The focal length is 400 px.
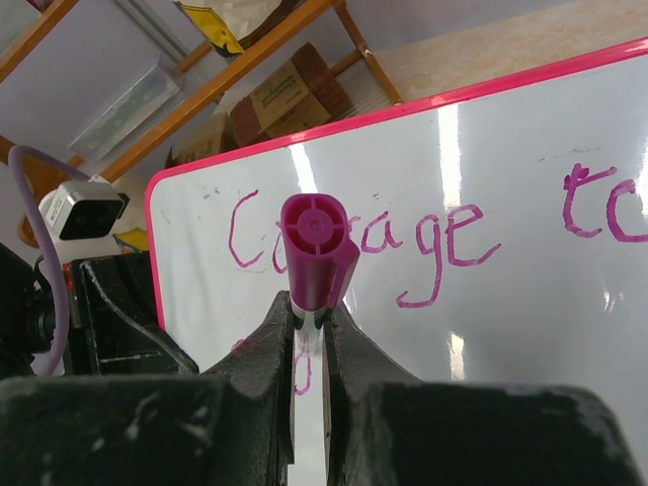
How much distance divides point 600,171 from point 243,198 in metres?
0.178

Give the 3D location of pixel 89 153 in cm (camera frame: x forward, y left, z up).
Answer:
(51.5, 30.7, 12.2)

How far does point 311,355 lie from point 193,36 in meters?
0.730

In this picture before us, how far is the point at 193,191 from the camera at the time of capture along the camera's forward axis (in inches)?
10.33

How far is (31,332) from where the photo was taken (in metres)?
0.323

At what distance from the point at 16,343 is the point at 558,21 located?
0.594m

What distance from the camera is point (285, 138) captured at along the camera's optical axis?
0.716 ft

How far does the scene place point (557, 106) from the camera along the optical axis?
5.86 inches

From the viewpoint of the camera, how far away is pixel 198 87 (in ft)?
1.486

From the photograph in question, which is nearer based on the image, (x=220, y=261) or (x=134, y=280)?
(x=220, y=261)

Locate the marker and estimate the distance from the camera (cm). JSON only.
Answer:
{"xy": [317, 243], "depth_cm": 7.3}

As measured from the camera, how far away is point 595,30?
1.236 feet

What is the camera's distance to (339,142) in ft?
0.658

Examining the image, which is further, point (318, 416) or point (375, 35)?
point (375, 35)

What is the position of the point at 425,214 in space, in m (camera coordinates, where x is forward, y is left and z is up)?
(0.180, -0.046, 0.015)

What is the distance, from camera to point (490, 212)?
16.5 cm

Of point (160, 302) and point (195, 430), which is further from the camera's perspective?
point (160, 302)

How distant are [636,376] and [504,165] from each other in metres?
0.091
